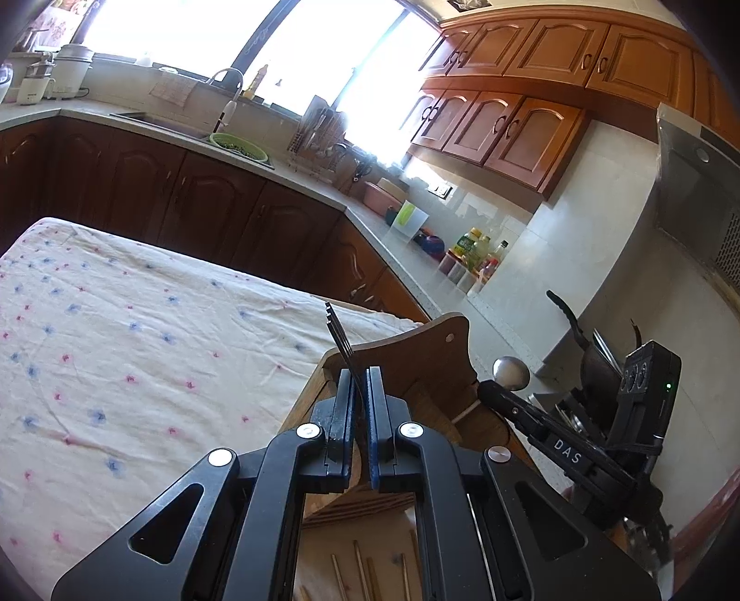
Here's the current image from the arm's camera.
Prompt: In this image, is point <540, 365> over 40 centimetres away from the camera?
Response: Yep

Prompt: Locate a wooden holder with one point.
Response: <416, 356>

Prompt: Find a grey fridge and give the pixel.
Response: There isn't a grey fridge in this view.

